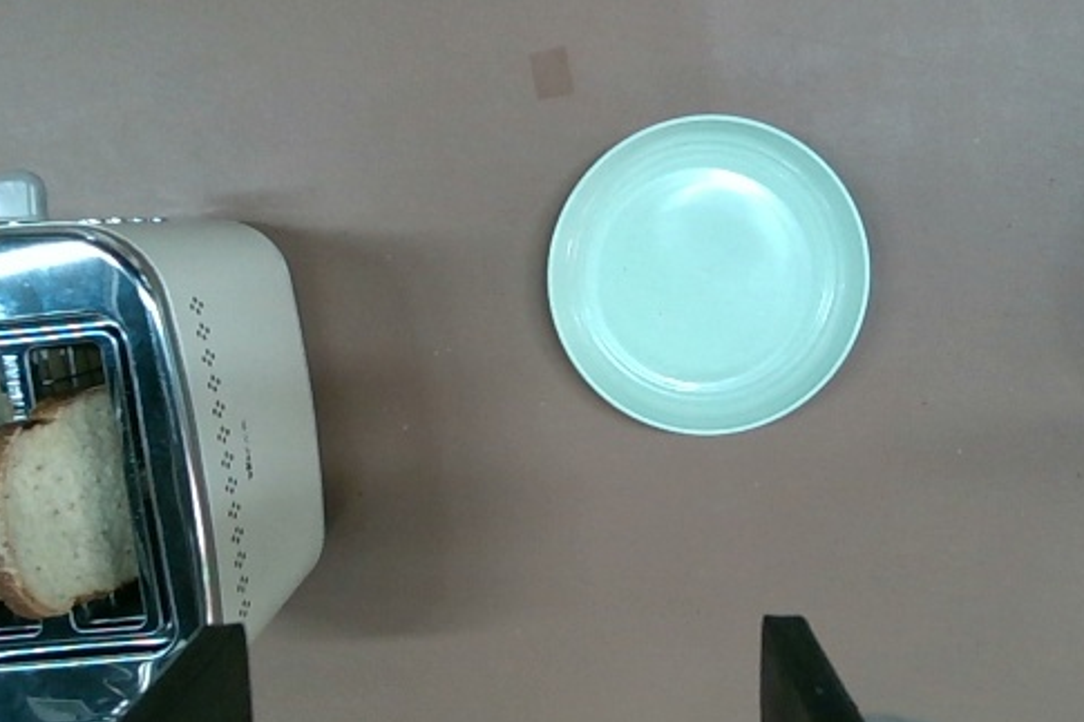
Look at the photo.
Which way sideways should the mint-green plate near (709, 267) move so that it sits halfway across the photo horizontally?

left

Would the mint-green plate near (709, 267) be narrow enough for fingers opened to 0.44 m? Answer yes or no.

yes

